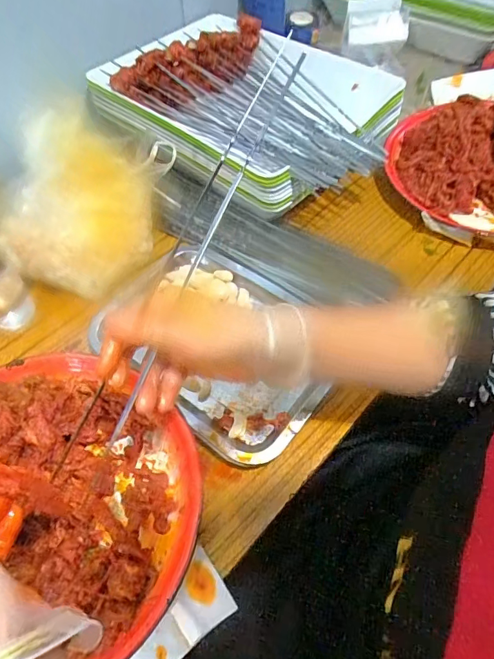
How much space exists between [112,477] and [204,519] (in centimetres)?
9.3

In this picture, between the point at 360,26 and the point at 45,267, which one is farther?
the point at 360,26

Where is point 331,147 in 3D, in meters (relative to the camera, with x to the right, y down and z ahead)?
(0.112, -0.241, 0.592)

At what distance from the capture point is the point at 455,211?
607 mm

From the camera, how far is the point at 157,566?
0.350m

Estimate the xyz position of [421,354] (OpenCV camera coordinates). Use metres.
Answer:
(0.137, 0.020, 0.349)

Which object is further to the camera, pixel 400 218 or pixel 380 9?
pixel 380 9

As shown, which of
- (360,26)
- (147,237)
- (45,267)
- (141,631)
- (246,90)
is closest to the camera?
(141,631)

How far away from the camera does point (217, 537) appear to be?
0.371 metres

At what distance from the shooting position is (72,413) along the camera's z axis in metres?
0.404

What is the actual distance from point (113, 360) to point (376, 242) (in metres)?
0.413

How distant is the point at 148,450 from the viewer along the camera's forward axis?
0.417m

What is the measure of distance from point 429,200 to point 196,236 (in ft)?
1.038

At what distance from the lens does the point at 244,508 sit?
1.262ft

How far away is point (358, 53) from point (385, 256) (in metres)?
0.468

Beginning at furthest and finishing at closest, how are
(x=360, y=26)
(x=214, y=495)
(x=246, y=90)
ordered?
(x=360, y=26) > (x=246, y=90) > (x=214, y=495)

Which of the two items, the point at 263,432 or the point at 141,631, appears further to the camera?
the point at 263,432

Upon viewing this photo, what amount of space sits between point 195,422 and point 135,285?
19.7 centimetres

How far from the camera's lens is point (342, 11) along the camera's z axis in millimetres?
902

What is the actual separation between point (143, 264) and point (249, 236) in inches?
5.74

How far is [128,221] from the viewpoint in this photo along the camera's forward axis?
20.24 inches

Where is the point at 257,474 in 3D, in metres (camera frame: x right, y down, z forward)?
(0.010, 0.135, 0.399)

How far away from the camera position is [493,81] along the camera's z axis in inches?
31.08
